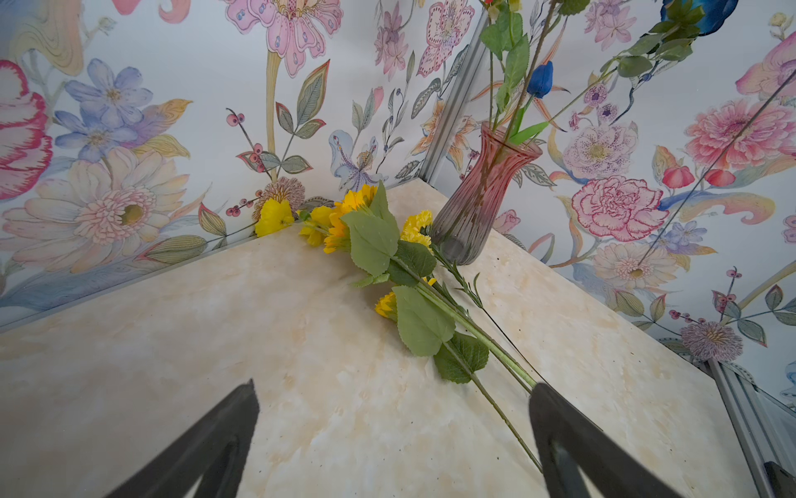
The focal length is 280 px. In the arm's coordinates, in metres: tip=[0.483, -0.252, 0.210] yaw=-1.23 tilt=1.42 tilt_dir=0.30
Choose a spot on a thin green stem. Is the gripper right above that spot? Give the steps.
Thin green stem: at (460, 360)
Where the gripper would land: below the picture
Offset right in the picture ≈ 0.137 m
Offset up in the picture ≈ 0.146 m
Picture right, in the arm's axes = (cos(yaw), sin(yaw)) = (cos(-1.23), sin(-1.23)) = (0.334, -0.942)
Picture up, in the arm's axes = (-sin(yaw), cos(yaw)) = (0.942, 0.334)
Move = offset right * picture right + offset up * picture up = 0.137 * (0.334, -0.942) + 0.146 * (0.942, 0.334) = (0.183, -0.080) m
Target = tip + move = (0.483, -0.252) + (0.183, -0.080) = (0.666, -0.332) m
Length of the move = sqrt(0.183^2 + (-0.080)^2) = 0.200 m
Lined up (within 0.02 m)? 0.200 >= 0.02, so no
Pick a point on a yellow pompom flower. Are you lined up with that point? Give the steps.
Yellow pompom flower: at (275, 213)
Where the gripper would land: below the picture
Offset right in the picture ≈ -0.136 m
Offset up in the picture ≈ 0.316 m
Picture right, in the arm's axes = (cos(yaw), sin(yaw)) = (cos(-1.23), sin(-1.23)) = (0.334, -0.942)
Picture up, in the arm's axes = (-sin(yaw), cos(yaw)) = (0.942, 0.334)
Move = offset right * picture right + offset up * picture up = -0.136 * (0.334, -0.942) + 0.316 * (0.942, 0.334) = (0.252, 0.234) m
Target = tip + move = (0.483, -0.252) + (0.252, 0.234) = (0.735, -0.018) m
Length of the move = sqrt(0.252^2 + 0.234^2) = 0.344 m
Lined up (within 0.02 m)? 0.344 >= 0.02, so no
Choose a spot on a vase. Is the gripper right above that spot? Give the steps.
Vase: at (465, 218)
Where the gripper would land: below the picture
Offset right in the picture ≈ 0.160 m
Offset up in the picture ≈ 0.358 m
Picture right, in the arm's axes = (cos(yaw), sin(yaw)) = (cos(-1.23), sin(-1.23)) = (0.334, -0.942)
Picture up, in the arm's axes = (-sin(yaw), cos(yaw)) = (0.942, 0.334)
Move = offset right * picture right + offset up * picture up = 0.160 * (0.334, -0.942) + 0.358 * (0.942, 0.334) = (0.391, -0.031) m
Target = tip + move = (0.483, -0.252) + (0.391, -0.031) = (0.874, -0.283) m
Length of the move = sqrt(0.391^2 + (-0.031)^2) = 0.392 m
Lined up (within 0.02 m)? 0.392 >= 0.02, so no
